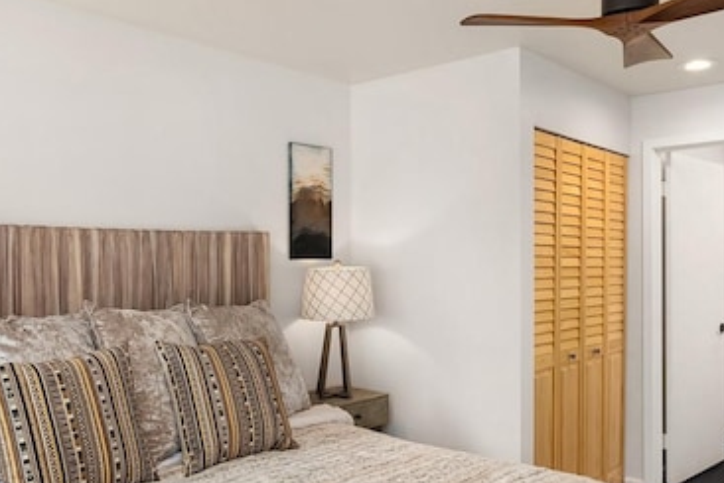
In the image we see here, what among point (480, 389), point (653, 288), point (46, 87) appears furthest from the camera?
point (653, 288)

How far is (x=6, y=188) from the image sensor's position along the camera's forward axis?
2.67 m

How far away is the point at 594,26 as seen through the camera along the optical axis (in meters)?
2.28

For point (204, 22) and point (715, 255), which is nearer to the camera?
point (204, 22)

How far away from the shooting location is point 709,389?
4.59 metres

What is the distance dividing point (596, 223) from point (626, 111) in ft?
2.66

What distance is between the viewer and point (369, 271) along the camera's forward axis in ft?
12.7

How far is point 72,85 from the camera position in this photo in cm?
288

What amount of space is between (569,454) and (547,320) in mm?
780

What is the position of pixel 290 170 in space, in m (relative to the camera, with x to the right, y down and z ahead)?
(-0.39, -0.38, 3.78)

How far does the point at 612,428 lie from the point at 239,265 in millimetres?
2435

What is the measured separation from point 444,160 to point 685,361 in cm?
214

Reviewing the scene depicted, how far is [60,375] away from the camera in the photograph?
2.06 m

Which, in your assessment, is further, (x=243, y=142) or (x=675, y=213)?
(x=675, y=213)

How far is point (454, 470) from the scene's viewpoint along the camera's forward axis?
2.27 m

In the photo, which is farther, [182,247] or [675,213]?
[675,213]

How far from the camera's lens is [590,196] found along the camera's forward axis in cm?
393

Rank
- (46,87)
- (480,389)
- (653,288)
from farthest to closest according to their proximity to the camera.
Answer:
(653,288), (480,389), (46,87)

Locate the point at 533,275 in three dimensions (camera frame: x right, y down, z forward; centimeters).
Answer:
(85, 17, 342)

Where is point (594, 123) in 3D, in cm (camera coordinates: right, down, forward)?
(131, -66, 397)

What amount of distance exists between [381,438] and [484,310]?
1012 mm

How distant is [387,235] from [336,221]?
0.32 m

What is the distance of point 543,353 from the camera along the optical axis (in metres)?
3.49
